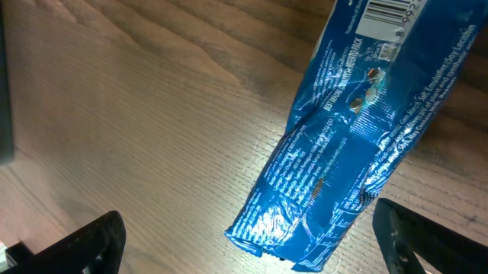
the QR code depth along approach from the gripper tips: 2 cm.
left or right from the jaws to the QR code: Right.
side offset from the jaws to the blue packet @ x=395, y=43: 5 cm to the right.
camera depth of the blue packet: 8 cm.
